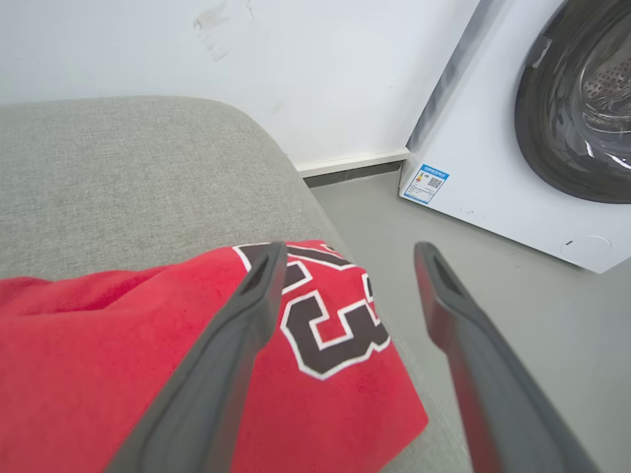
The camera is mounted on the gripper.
**Please tell me the depth of the white washing machine as seen from the camera. Use millimeters. Digits only.**
650

**Given 400 mm, is the surface at (338, 112) nearer the camera than that? Reply YES or NO.**
NO

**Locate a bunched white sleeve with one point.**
no bunched white sleeve in this image

